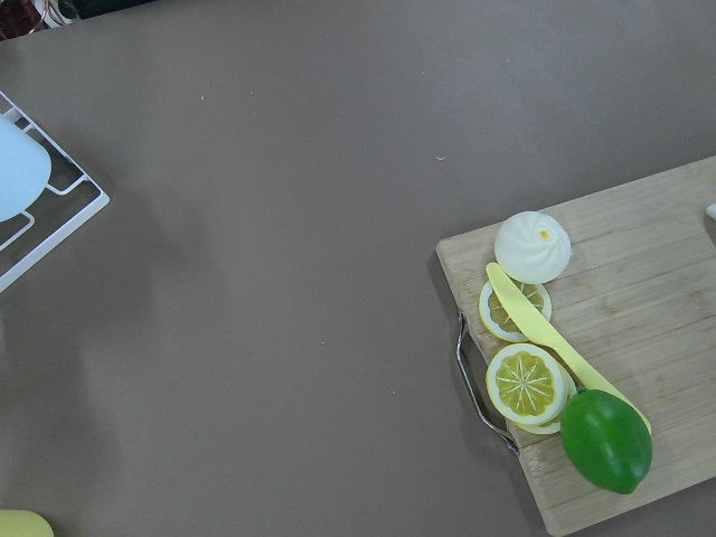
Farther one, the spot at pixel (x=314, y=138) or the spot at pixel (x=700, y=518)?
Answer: the spot at pixel (x=314, y=138)
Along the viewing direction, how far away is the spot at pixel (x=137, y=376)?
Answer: roughly 16.3 in
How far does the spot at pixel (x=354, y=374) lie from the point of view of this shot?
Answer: roughly 16.4 in
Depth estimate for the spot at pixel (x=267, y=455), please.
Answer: roughly 15.6 in
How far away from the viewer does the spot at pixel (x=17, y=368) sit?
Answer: roughly 16.3 in
